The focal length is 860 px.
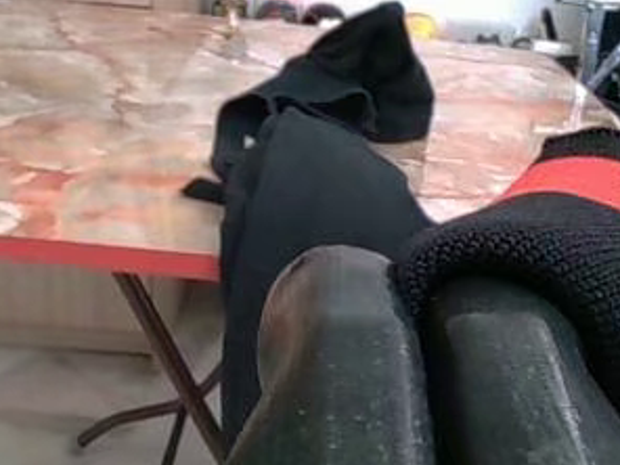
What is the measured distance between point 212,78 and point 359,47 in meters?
0.26

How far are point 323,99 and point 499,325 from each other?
666 mm

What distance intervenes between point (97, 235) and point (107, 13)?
2.580 ft

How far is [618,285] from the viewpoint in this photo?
0.08m

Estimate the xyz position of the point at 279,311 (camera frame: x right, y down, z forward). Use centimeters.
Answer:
(-0.3, 0.8, 9.2)

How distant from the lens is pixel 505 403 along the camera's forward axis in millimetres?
67

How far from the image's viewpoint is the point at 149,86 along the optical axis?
3.017 feet

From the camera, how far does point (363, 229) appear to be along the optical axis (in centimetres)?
53.8

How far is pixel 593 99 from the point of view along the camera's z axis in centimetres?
104.1

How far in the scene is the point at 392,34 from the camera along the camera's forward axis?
2.440 feet

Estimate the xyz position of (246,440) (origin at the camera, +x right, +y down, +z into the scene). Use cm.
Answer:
(-0.5, 1.7, 7.0)

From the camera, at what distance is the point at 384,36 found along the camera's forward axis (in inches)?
29.34

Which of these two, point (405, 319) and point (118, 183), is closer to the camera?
point (405, 319)

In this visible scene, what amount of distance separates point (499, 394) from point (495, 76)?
1.09 metres

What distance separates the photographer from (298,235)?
1.756 feet

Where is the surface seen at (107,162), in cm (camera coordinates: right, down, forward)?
(-16.1, -5.6, 69.9)

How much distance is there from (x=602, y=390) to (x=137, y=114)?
78.4cm

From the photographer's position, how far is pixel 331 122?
0.71 meters

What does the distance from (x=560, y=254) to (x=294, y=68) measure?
2.356ft

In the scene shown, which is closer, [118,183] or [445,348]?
[445,348]
